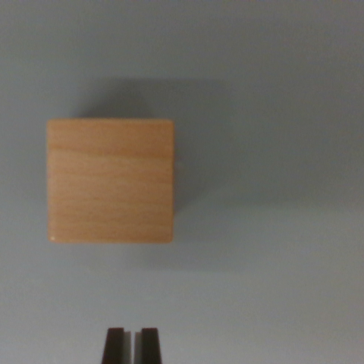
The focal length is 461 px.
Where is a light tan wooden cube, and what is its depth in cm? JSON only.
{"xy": [110, 180], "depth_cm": 16.0}
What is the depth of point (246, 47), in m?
0.197
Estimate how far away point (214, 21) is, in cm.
19.6
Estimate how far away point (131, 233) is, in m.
0.161
